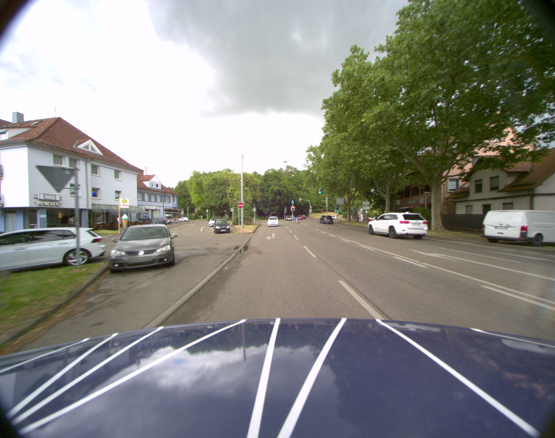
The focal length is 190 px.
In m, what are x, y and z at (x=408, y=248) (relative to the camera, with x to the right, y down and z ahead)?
(6.23, 1.33, 9.37)

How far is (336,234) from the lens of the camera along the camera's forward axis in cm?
1658

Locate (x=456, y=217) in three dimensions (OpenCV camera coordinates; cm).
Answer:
(1936, -36, 2124)

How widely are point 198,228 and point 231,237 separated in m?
15.1

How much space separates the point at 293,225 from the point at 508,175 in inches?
914

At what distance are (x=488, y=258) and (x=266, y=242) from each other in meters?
10.7

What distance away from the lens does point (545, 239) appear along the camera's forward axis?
397 inches

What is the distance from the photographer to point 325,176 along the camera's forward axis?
32623 millimetres

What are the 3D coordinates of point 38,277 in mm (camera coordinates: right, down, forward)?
(-6981, 1647, 5657)

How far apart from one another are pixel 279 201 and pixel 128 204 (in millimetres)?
47068

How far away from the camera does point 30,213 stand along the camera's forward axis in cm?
1983

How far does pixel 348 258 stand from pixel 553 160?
875 inches

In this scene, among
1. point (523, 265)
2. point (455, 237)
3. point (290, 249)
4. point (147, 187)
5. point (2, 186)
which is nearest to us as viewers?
point (523, 265)

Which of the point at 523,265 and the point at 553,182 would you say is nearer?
the point at 523,265

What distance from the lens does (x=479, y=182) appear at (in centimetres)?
2021

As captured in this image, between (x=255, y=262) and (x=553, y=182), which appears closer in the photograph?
(x=255, y=262)

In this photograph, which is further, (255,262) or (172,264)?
(255,262)

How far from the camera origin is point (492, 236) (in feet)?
36.1

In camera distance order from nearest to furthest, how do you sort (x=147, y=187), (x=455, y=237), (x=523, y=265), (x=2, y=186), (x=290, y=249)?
(x=523, y=265)
(x=290, y=249)
(x=455, y=237)
(x=2, y=186)
(x=147, y=187)

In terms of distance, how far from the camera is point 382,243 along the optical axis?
11.1m

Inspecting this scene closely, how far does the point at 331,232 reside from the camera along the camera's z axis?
18353 mm

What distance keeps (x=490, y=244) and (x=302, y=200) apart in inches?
2321

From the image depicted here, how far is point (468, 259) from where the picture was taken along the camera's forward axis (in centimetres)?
699
